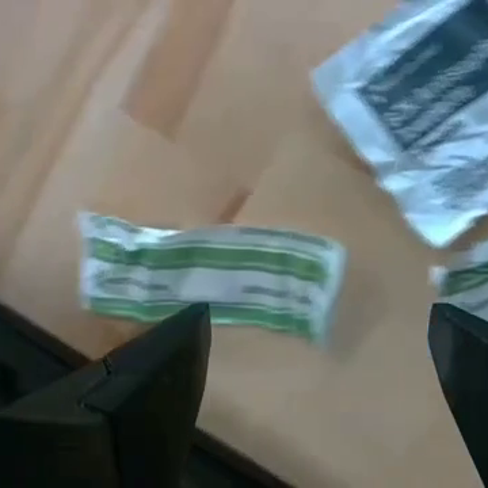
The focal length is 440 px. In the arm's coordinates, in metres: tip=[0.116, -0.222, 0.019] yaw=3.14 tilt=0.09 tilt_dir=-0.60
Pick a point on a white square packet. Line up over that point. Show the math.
White square packet: at (458, 110)
Spot straight below the gripper: (318, 293)
Offset right in the image: about 0.032 m
Offset up in the image: about 0.050 m
Image right, in the arm's axes = (cos(yaw), sin(yaw)) = (cos(3.14), sin(3.14)) = (-1.000, 0.002)
Image up, in the arm's axes = (-sin(yaw), cos(yaw)) = (-0.002, -1.000)
Move = offset right * image right + offset up * image up = 0.032 * (-1.000, 0.002) + 0.050 * (-0.002, -1.000) = (-0.032, -0.050) m
Target = tip + move = (0.116, -0.222) + (-0.032, -0.050) = (0.084, -0.272) m
Distance to move = sqrt((-0.032)^2 + (-0.050)^2) = 0.059 m
Lined up before moving (within 0.02 m)? 0.059 >= 0.02, so no
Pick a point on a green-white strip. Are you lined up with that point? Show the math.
Green-white strip: at (210, 271)
Spot straight below the gripper: (318, 293)
Offset right in the image: about -0.032 m
Offset up in the image: about 0.005 m
Image right, in the arm's axes = (cos(yaw), sin(yaw)) = (cos(3.14), sin(3.14)) = (-1.000, 0.002)
Image up, in the arm's axes = (-sin(yaw), cos(yaw)) = (-0.002, -1.000)
Move = offset right * image right + offset up * image up = -0.032 * (-1.000, 0.002) + 0.005 * (-0.002, -1.000) = (0.032, -0.005) m
Target = tip + move = (0.116, -0.222) + (0.032, -0.005) = (0.148, -0.227) m
Distance to move = sqrt(0.032^2 + (-0.005)^2) = 0.032 m
Lined up (within 0.02 m)? 0.032 >= 0.02, so no
